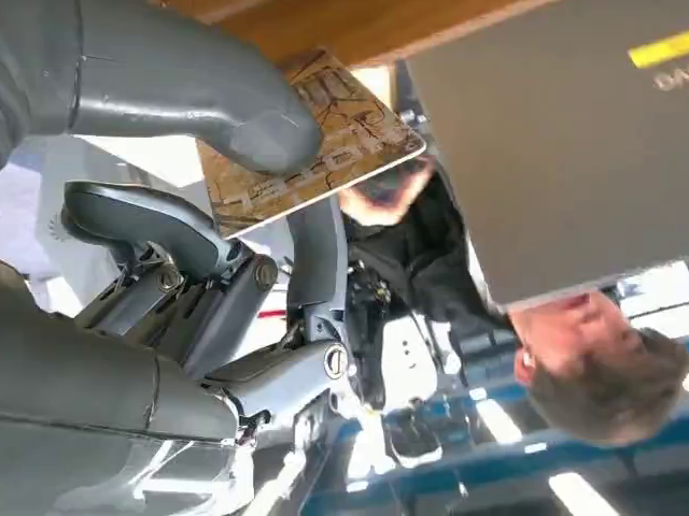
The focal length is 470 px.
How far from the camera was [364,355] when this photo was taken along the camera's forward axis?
2104 mm

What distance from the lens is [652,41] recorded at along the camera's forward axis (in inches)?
13.47

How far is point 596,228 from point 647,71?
120 mm

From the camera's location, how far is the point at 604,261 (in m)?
0.311

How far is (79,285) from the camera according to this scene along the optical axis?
1284 mm

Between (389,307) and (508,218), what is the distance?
190.4 centimetres

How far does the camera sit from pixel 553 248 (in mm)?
318

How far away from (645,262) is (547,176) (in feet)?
0.265

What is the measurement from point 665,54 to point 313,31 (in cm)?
29.2

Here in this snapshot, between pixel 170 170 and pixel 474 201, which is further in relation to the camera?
pixel 170 170

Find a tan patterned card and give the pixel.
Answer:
(354, 129)

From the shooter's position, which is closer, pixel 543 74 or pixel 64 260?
pixel 543 74

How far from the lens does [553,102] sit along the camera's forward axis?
34.4 centimetres

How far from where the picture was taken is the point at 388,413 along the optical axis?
6.967 ft

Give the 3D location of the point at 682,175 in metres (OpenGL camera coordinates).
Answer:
(0.216, 0.053, -0.316)

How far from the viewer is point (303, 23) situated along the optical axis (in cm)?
17.2

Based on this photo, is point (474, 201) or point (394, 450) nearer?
point (474, 201)

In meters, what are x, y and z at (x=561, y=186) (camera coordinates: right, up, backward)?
(0.146, 0.049, -0.327)
